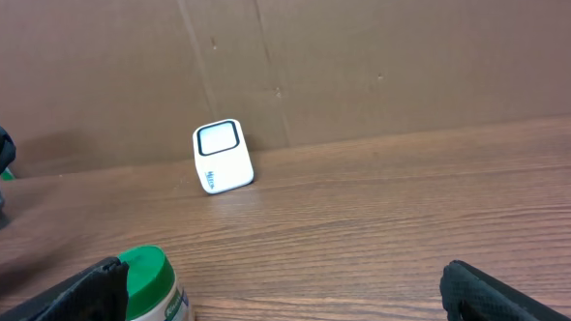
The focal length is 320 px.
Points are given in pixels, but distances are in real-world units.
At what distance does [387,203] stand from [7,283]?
0.530 meters

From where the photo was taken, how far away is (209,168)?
1.708ft

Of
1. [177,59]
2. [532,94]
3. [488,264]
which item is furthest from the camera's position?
[177,59]

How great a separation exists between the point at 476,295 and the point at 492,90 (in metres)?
0.563

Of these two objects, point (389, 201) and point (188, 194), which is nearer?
point (389, 201)

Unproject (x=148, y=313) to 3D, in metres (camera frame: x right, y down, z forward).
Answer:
(-0.109, 0.122, 0.250)

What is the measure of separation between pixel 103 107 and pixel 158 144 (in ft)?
0.484

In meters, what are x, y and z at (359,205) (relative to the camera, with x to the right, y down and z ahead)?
(0.100, 0.061, 0.422)

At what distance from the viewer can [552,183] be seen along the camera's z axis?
1.234 ft

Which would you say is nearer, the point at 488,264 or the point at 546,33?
the point at 488,264

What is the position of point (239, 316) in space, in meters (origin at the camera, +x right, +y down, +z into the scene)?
(-0.045, 0.152, 0.305)

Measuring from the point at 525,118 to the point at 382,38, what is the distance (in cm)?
28.6

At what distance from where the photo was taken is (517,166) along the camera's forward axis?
16.60 inches

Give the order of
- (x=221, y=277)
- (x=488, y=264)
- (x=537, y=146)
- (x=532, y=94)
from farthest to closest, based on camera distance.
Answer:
(x=532, y=94), (x=537, y=146), (x=221, y=277), (x=488, y=264)

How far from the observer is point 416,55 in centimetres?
52.5

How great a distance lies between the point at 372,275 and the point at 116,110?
0.658m

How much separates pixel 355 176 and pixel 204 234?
242 mm

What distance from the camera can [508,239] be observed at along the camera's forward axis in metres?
0.314

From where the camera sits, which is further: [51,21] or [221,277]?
[51,21]

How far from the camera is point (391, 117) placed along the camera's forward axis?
583 millimetres

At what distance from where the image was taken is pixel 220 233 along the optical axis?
17.12 inches

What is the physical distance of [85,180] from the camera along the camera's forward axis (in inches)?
29.11

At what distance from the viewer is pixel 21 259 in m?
0.486
